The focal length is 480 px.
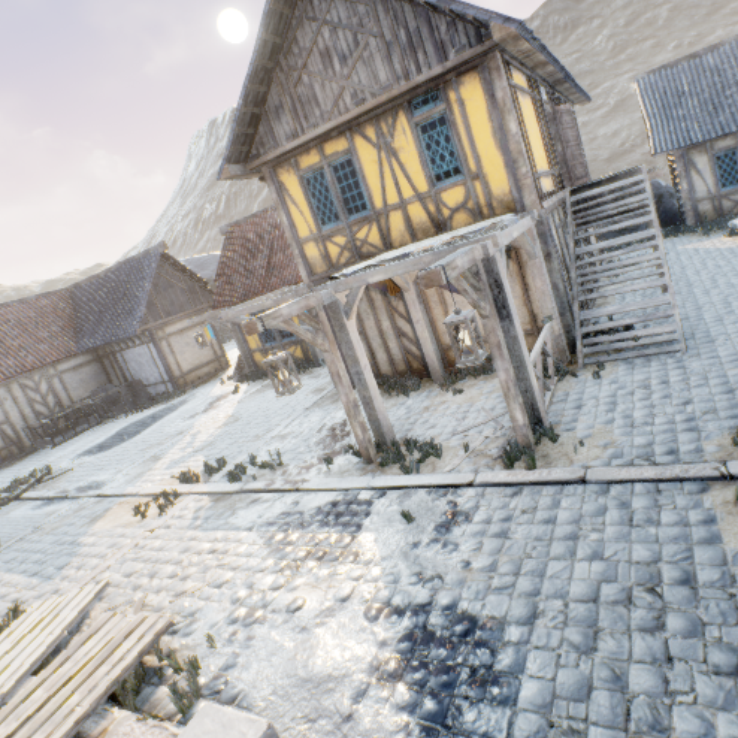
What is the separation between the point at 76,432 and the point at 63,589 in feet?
44.0

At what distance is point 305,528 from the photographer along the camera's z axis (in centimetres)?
703

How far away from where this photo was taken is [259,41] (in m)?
9.06

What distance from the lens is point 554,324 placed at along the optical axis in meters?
9.00

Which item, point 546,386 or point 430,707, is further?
point 546,386

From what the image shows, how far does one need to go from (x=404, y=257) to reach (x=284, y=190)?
5123mm

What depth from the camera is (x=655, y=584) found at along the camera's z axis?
4082 millimetres

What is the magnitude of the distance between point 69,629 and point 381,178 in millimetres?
8999

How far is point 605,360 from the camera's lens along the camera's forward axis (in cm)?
853

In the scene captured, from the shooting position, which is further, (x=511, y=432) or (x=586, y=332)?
(x=586, y=332)

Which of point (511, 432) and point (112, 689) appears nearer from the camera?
point (112, 689)

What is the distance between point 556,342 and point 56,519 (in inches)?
445

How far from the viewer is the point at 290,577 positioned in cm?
609

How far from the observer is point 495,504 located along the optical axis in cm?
592

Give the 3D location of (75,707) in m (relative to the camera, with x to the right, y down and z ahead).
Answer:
(-2.76, 3.18, 5.01)

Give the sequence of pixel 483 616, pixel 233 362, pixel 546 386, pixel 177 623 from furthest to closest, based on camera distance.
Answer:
pixel 233 362 → pixel 546 386 → pixel 177 623 → pixel 483 616

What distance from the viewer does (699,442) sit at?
5542 mm

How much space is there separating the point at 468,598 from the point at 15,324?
23665mm

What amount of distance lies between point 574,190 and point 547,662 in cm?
1051

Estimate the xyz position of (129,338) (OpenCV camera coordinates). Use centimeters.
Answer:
(-1000, -138, 2071)

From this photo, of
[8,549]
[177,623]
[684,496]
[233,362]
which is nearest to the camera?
[684,496]

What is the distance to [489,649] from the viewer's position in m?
4.15

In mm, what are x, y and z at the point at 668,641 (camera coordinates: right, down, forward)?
(2243, 2021, 3613)
